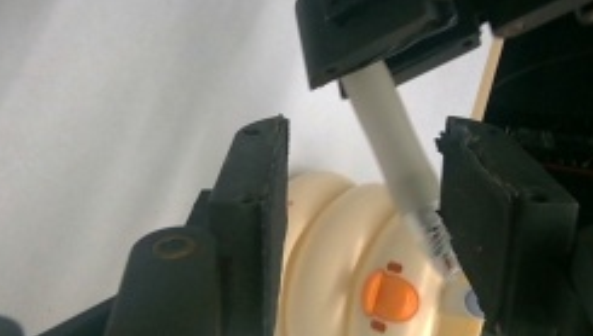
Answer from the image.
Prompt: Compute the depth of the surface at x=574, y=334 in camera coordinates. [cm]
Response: Close to 6.8 centimeters.

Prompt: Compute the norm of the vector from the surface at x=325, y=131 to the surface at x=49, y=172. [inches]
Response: 6.3 inches or so.

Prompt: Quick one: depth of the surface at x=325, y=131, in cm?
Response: I'd say 30.0 centimeters.

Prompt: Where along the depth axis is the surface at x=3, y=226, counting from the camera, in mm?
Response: Somewhere near 167 millimeters.

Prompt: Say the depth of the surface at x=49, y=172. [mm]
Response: Roughly 175 millimeters from the viewpoint.

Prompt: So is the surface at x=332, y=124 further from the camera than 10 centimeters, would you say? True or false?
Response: true

